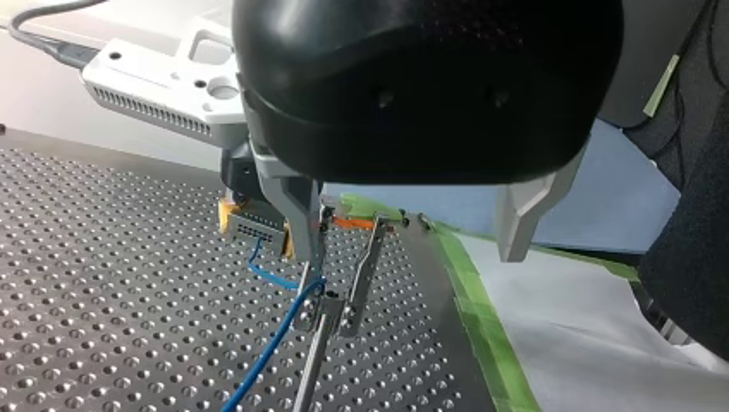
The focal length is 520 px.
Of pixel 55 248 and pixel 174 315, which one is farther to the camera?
pixel 55 248

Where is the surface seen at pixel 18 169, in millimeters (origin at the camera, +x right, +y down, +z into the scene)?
(-363, -55, 539)

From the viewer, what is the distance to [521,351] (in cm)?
48.4

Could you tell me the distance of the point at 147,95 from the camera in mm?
249

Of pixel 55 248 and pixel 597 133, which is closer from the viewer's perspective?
pixel 55 248

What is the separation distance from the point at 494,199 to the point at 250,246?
1.463 ft

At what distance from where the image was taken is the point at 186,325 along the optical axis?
38.6 centimetres

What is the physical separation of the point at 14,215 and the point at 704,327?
0.756m

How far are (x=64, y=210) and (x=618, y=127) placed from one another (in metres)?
1.053

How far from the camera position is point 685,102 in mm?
1025

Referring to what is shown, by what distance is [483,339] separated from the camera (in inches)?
18.94

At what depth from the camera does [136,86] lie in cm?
25.0

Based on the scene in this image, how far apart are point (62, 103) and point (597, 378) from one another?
1.050 m

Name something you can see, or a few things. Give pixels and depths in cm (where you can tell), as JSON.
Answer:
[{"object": "connector", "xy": [255, 227], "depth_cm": 38.7}, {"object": "blue cable", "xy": [277, 339]}, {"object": "clip", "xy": [368, 272], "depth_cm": 23.5}]

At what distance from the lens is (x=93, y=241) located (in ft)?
1.493

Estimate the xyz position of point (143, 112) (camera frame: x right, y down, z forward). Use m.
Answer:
(-0.113, -0.055, 0.261)

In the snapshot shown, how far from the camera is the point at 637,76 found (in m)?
1.086

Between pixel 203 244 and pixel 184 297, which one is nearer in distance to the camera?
pixel 184 297
